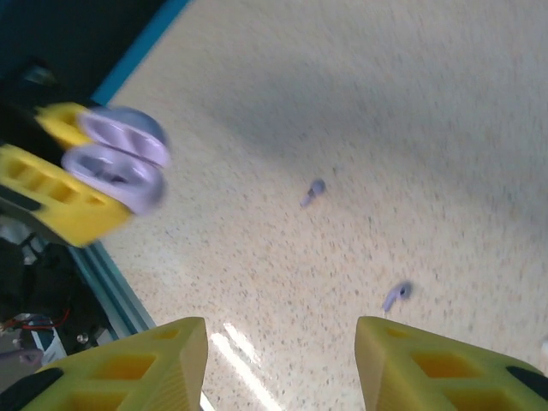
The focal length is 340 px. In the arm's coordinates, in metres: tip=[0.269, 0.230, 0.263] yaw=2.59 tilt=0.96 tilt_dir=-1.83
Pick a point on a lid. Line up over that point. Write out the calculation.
Lid: pixel (124, 128)
Where the gripper would land: (383, 354)
Offset right in the image ≈ -0.076 m
Offset up in the image ≈ 0.092 m
Image right, in the arm's axes = (cos(yaw), sin(yaw)) = (cos(2.59), sin(2.59)) = (-0.852, 0.524)
Image up, in the arm's axes = (-sin(yaw), cos(yaw)) = (-0.524, -0.852)
Move = offset right × image right + offset up × image up = -0.076 × (-0.852, 0.524) + 0.092 × (-0.524, -0.852) = (0.017, -0.118) m
Goal = tip + move = (0.269, 0.230) + (0.017, -0.118) = (0.286, 0.112) m
Length of the move = √(0.017² + (-0.118)²) = 0.119 m
Lined up already (within 0.02 m)? 0.119 ≥ 0.02, so no
